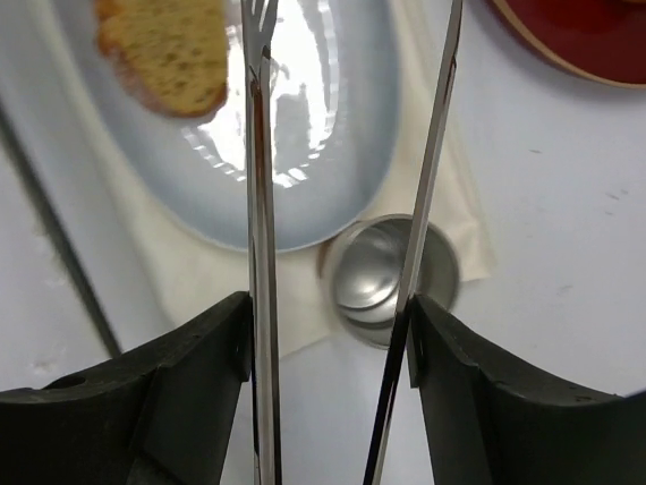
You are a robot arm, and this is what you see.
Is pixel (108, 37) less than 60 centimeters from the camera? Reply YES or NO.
YES
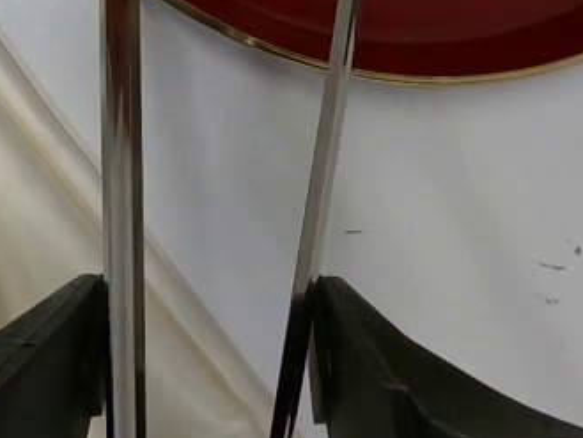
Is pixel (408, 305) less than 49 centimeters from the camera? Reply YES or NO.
YES
